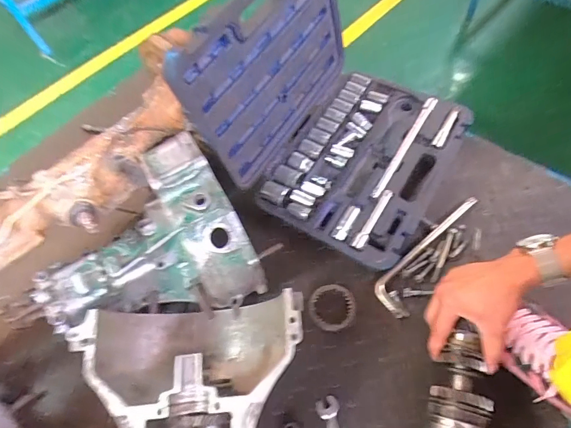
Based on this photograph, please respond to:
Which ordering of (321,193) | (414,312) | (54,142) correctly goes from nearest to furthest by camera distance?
(414,312) < (321,193) < (54,142)

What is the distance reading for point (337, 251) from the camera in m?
0.63

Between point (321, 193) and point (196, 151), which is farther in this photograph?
point (321, 193)

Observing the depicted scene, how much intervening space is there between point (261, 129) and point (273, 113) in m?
0.04

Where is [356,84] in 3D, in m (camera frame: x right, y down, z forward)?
(0.142, -0.260, 0.747)

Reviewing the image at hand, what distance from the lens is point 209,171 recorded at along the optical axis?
0.55 metres

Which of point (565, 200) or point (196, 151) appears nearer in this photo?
point (196, 151)

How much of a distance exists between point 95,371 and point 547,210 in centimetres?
73.8

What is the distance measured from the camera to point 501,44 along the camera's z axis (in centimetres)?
183.4

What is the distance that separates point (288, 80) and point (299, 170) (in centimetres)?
16.2

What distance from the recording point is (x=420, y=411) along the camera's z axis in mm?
522

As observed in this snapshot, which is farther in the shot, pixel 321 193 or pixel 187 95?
pixel 321 193

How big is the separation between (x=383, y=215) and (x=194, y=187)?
1.028ft

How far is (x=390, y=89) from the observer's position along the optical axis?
740mm

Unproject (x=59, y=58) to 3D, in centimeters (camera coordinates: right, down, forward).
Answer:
(-119.5, -82.3, 196.7)

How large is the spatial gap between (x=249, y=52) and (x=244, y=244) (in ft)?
1.05

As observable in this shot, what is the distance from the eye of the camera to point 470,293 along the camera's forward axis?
18.35 inches

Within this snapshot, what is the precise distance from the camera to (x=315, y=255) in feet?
2.11

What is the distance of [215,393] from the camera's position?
0.45 m

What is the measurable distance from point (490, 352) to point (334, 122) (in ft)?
1.51

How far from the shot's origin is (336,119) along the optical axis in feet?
2.36

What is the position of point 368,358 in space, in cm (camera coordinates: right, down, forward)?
(12.6, 21.9, 56.6)

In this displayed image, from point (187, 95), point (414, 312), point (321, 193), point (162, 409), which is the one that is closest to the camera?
point (162, 409)
